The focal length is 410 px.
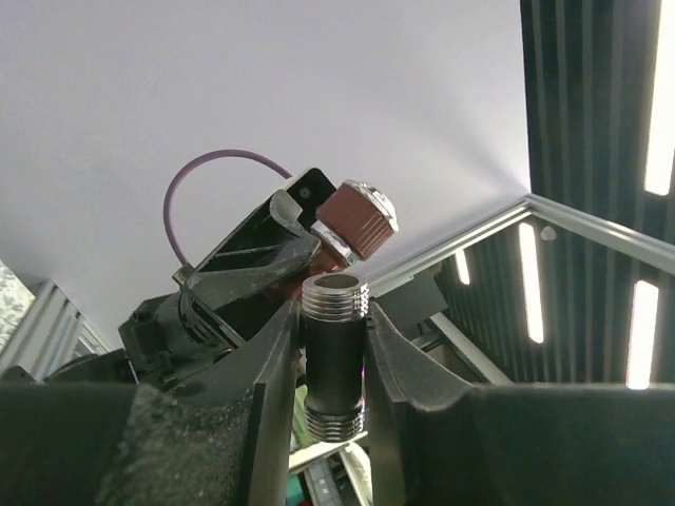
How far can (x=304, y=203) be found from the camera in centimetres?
31.5

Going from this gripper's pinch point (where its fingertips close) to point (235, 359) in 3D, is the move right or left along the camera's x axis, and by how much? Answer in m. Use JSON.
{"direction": "left", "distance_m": 0.020}

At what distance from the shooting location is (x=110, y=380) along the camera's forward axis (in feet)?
1.342

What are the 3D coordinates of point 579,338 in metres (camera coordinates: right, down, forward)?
(1.913, 0.643, 3.245)

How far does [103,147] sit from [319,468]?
4434 millimetres

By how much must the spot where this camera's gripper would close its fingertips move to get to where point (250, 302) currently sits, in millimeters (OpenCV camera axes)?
(-46, 6, 79)

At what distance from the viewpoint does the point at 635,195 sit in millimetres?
2237

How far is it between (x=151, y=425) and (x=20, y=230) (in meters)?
0.752

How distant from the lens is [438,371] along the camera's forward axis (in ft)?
0.279

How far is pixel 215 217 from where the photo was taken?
720mm

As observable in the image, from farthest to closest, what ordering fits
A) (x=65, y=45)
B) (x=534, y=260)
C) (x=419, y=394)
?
(x=534, y=260) → (x=65, y=45) → (x=419, y=394)

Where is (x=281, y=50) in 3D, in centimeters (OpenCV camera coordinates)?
(-9.2, -32.5, 63.5)

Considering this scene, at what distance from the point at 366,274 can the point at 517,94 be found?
1.547 ft

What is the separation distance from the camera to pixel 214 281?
0.670 feet

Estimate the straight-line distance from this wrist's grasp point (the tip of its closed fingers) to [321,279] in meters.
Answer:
0.018

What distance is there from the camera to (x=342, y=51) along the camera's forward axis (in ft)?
2.177

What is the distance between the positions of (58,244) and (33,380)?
0.792 feet

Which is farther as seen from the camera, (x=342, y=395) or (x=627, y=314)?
(x=627, y=314)

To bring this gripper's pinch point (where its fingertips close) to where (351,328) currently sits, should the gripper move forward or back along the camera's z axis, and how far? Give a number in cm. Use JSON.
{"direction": "back", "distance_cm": 2.8}

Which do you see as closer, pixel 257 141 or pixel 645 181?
pixel 257 141

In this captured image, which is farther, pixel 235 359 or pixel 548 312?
pixel 548 312

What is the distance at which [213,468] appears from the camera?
5.5 centimetres

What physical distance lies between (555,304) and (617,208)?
1195mm

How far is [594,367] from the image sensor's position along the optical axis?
3.232 m

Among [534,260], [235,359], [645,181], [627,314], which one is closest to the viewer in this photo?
[235,359]

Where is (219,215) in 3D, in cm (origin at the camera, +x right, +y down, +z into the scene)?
(-21.1, -7.5, 72.1)

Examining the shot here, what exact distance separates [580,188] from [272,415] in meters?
2.924
